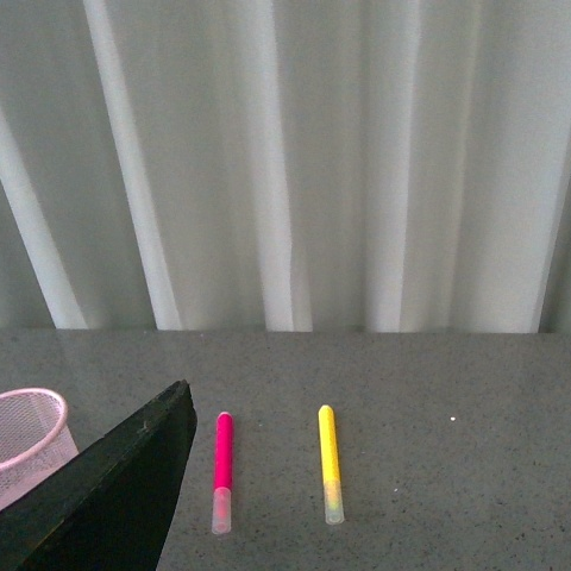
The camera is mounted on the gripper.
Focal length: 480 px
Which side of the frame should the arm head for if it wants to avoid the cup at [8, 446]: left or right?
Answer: right
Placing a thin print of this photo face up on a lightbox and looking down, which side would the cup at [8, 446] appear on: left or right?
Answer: left
